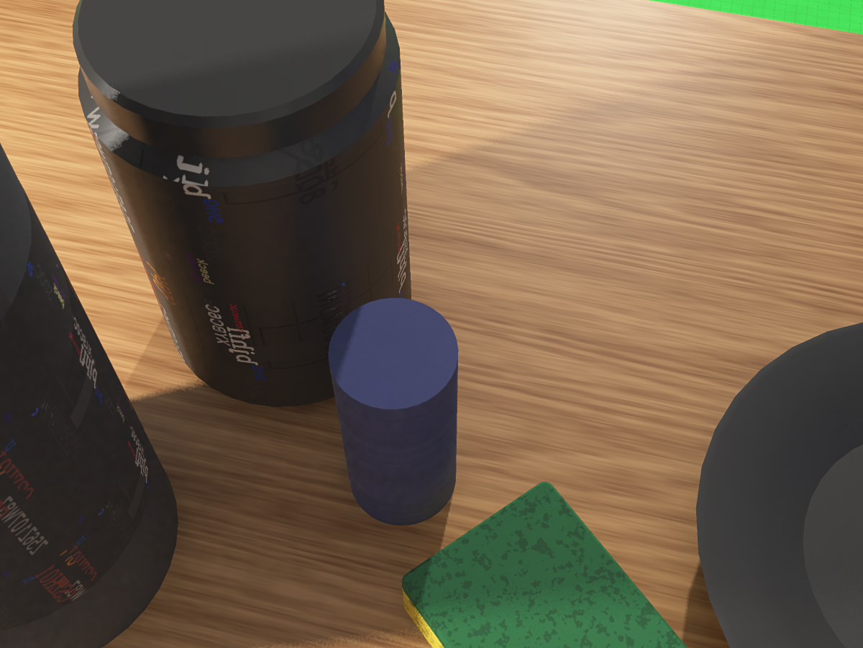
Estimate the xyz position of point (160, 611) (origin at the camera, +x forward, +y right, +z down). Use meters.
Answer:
(0.352, -0.086, 0.092)

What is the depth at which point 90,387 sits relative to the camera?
0.908 ft

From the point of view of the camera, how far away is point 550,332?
1.336ft

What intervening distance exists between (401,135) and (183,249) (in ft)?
0.24

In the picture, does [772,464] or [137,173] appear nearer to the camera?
[137,173]

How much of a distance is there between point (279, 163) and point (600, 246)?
6.99 inches

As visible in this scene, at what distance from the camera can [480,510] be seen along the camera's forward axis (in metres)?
0.37

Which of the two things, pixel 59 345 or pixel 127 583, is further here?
pixel 127 583

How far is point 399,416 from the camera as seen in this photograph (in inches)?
11.89

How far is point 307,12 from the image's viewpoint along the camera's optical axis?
290mm

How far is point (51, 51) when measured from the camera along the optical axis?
48.9 centimetres

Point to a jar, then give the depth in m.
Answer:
(253, 173), 0.284 m

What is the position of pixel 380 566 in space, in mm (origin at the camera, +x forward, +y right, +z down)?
(359, -16, 79)

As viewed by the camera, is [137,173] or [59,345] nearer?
[59,345]

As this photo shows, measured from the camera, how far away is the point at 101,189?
44.6 centimetres

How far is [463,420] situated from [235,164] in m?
0.14

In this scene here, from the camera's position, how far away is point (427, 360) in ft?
1.01

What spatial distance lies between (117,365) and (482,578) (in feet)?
0.52
